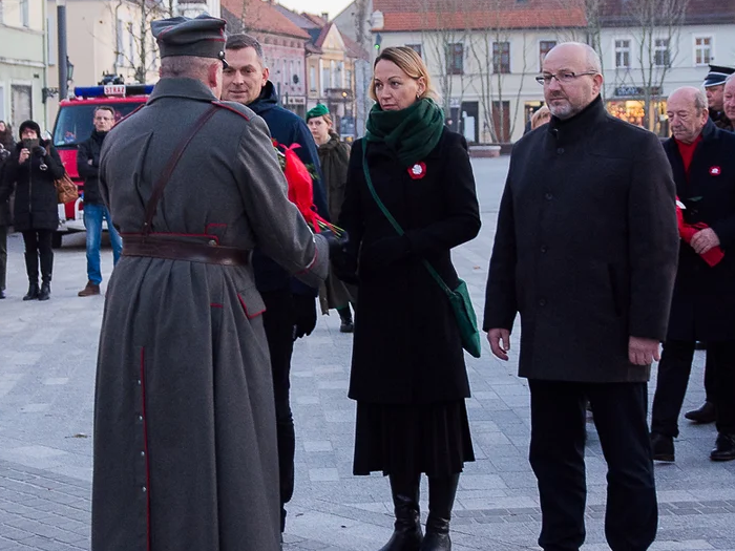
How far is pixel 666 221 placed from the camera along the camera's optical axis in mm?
5308

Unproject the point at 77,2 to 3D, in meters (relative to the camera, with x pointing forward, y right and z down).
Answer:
(55.42, -11.22, -10.56)

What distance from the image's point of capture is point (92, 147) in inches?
700

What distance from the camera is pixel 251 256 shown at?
5514mm

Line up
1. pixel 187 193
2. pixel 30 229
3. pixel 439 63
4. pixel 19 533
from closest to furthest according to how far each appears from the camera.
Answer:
pixel 187 193, pixel 19 533, pixel 30 229, pixel 439 63

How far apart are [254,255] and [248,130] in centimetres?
113

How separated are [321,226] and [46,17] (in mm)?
40284

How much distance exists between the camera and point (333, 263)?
18.7ft

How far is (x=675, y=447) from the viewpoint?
8362 mm

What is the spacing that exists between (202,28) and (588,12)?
72929mm

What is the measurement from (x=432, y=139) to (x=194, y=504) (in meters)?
1.85

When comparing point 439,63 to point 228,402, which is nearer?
point 228,402

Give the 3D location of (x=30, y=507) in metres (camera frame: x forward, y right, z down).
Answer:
(6.97, -1.65, 1.14)

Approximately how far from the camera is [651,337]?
207 inches

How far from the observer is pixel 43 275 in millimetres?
16166

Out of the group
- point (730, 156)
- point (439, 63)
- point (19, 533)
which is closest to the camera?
point (19, 533)

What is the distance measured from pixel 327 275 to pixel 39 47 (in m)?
39.9

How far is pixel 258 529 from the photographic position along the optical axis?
15.6 ft

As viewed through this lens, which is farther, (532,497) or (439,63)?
(439,63)

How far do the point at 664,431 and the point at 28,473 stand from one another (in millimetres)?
3481

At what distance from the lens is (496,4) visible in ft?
255

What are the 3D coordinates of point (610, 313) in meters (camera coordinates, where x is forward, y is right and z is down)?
(5.36, 0.90, 0.14)

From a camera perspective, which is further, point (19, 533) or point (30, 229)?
point (30, 229)
